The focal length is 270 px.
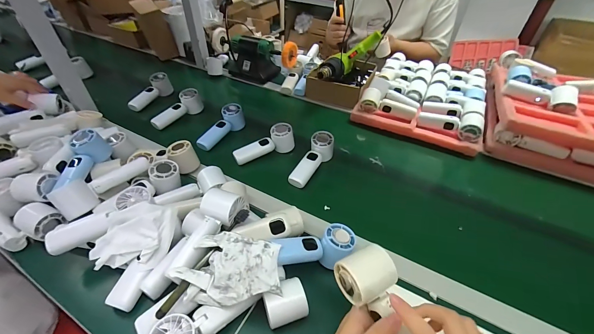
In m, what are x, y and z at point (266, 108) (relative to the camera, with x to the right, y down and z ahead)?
(-0.108, -0.209, 0.974)

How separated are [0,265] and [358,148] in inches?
33.15

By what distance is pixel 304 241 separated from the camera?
1.396 ft

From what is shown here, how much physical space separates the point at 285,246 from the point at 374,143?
508 millimetres

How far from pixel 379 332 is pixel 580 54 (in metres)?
2.138

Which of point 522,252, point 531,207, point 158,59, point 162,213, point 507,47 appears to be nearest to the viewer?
point 162,213

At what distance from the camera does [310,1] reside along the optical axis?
84.42 inches

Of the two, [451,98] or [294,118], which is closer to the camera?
[451,98]

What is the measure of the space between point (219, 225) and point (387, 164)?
551 mm

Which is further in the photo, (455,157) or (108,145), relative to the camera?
(455,157)

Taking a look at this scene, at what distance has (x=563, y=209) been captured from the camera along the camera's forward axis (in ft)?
2.165

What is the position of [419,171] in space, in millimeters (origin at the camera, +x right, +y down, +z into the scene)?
(343, 11, 756)

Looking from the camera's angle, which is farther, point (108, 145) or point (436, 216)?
point (436, 216)

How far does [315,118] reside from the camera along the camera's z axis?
2.879ft

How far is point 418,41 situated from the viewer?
1049 millimetres

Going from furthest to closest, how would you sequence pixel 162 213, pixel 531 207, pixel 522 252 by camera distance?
pixel 531 207
pixel 522 252
pixel 162 213

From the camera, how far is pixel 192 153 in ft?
1.942

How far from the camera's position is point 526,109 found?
665mm

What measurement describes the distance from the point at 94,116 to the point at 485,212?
945 mm

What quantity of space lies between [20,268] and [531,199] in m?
1.093

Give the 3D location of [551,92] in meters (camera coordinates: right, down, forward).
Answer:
(0.618, -0.182, 0.657)

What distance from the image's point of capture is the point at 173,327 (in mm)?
340

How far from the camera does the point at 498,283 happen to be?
0.550 metres
